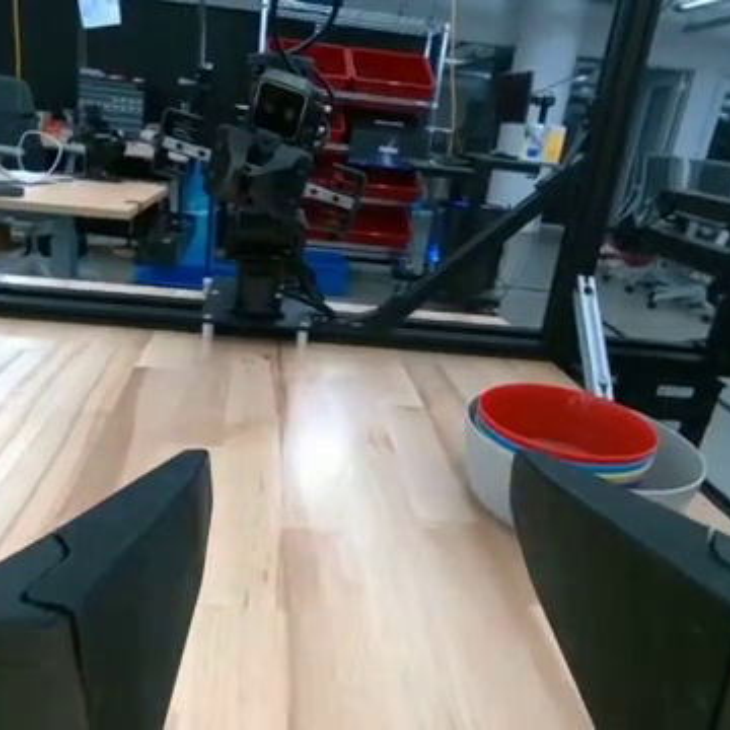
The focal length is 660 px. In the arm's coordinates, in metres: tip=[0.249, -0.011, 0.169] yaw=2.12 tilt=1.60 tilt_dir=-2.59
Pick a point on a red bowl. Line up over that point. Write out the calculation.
Red bowl: at (568, 422)
Where the gripper would land: below the image
Offset right in the image ≈ 0.203 m
Offset up in the image ≈ 0.364 m
Image right, in the arm's axes = (cos(yaw), sin(yaw)) = (cos(2.12), sin(2.12)) = (-0.522, 0.853)
Image up, in the arm's axes = (-sin(yaw), cos(yaw)) = (-0.853, -0.522)
Move = offset right × image right + offset up × image up = 0.203 × (-0.522, 0.853) + 0.364 × (-0.853, -0.522) = (-0.416, -0.017) m
New position = tip + move = (0.249, -0.011) + (-0.416, -0.017) = (-0.167, -0.028) m
Distance to move = √((-0.416)² + (-0.017)²) = 0.416 m
Lined up before the move (within 0.02 m)? 0.416 ≥ 0.02, so no
